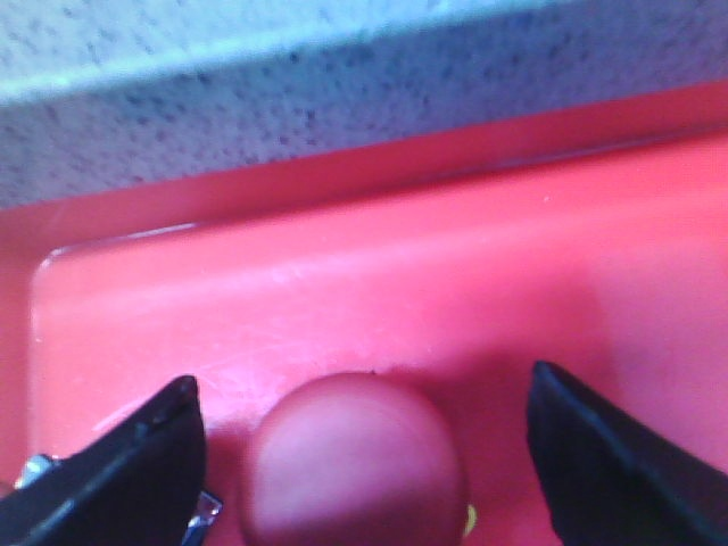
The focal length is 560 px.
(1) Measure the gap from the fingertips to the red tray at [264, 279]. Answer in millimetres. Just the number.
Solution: 74
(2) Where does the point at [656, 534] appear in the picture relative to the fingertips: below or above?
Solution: below
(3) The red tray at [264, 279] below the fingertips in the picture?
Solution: no
